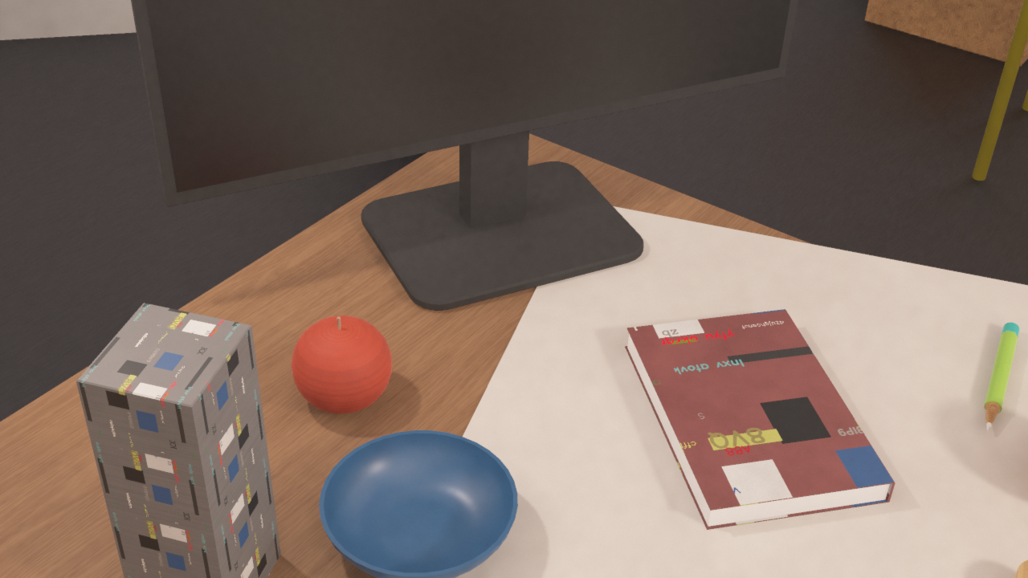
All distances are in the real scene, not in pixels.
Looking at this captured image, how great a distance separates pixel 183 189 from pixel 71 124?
6.466 ft

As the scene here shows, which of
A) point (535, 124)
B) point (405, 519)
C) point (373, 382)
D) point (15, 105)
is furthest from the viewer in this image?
point (15, 105)

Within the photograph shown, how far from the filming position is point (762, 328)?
99.5 centimetres

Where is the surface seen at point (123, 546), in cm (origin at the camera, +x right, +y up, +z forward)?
(-23.3, -15.3, 74.2)

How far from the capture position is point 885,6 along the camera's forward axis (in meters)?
3.252

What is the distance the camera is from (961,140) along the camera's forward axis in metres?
2.816

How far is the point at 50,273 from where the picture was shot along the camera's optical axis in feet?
7.633

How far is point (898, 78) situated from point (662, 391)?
7.720 feet

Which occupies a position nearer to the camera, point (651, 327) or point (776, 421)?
point (776, 421)

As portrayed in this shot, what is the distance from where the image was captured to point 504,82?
1027 mm

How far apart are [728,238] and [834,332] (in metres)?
0.151

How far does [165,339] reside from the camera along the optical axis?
693 mm

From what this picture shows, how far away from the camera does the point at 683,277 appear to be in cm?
108.1

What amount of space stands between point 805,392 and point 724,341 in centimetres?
8.0

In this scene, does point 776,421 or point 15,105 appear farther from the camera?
point 15,105

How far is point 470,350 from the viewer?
0.997 meters

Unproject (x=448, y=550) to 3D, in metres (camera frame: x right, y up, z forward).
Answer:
(-0.043, -0.173, 0.824)
